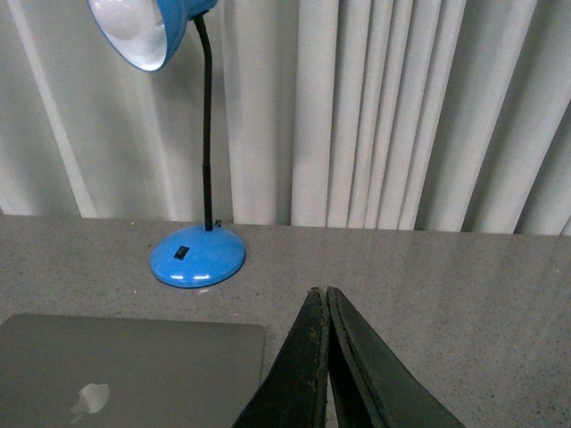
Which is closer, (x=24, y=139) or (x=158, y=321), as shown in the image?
(x=158, y=321)

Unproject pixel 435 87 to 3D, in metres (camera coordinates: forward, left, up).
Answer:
(0.481, -0.204, 0.178)

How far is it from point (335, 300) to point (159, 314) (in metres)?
0.404

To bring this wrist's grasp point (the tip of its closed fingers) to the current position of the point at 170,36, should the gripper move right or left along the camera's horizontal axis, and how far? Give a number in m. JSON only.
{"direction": "left", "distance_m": 0.118}

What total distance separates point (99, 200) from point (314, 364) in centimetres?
65.1

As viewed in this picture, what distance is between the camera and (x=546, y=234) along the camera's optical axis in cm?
60.9

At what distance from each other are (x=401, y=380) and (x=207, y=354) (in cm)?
35.6

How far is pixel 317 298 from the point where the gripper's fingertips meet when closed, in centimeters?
0.9

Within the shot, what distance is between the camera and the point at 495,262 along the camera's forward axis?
21.29 inches

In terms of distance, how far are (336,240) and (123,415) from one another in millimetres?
381

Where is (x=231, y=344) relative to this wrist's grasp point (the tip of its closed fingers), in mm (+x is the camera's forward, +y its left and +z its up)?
(295, 68, -118)

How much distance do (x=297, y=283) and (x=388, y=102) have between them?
28.3 cm

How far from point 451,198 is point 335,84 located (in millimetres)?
278

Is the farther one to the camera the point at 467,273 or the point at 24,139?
the point at 24,139

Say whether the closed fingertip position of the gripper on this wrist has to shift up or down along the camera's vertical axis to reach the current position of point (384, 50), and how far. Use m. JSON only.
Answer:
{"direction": "up", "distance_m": 0.239}

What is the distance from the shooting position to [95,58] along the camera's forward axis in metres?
0.518

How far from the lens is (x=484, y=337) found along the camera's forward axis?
416 millimetres

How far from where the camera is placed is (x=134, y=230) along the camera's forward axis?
1.991 feet

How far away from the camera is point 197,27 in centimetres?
41.0

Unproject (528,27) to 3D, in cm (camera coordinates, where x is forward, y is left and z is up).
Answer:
(47.6, -32.8, 25.9)

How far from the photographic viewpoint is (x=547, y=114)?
1.610ft

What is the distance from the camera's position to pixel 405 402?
0.061 m

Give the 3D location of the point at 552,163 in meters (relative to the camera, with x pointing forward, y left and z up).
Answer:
(0.554, -0.421, 0.087)

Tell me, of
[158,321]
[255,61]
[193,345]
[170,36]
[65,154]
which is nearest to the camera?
[170,36]

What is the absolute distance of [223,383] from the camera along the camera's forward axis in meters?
0.354

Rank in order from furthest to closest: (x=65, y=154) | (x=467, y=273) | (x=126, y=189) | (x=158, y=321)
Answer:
(x=126, y=189)
(x=65, y=154)
(x=467, y=273)
(x=158, y=321)

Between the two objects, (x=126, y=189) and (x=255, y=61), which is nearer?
(x=255, y=61)
